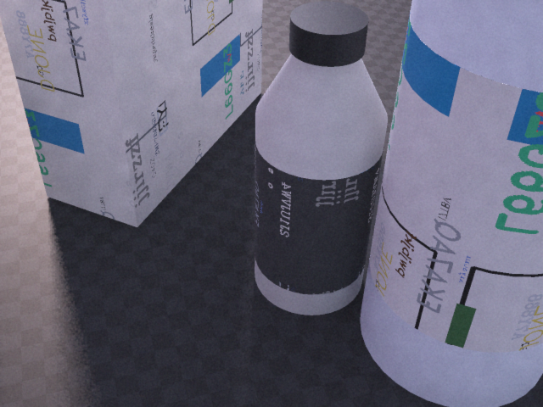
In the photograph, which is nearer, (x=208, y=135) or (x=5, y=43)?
(x=208, y=135)

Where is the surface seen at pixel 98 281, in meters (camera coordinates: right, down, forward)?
(-0.088, 0.040, 0.335)

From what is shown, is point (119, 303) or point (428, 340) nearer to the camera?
point (428, 340)

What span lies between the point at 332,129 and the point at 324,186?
25mm

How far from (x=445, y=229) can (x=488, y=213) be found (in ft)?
0.058

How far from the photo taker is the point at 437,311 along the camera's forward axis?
252 millimetres

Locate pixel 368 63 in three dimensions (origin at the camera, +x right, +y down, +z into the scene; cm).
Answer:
(7.7, -11.1, 51.8)

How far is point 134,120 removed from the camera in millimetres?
331

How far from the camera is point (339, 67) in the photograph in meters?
0.251

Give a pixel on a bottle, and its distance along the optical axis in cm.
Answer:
(317, 164), 26.1 cm

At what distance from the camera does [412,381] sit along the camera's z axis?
283mm

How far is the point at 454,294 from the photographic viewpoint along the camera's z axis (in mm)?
242

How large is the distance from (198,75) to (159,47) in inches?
1.99

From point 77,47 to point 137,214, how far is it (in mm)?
98

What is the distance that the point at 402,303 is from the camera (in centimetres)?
26.4

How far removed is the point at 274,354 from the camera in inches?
11.90

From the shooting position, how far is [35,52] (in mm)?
317

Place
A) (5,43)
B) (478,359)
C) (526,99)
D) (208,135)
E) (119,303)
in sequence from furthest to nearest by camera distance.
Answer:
1. (5,43)
2. (208,135)
3. (119,303)
4. (478,359)
5. (526,99)
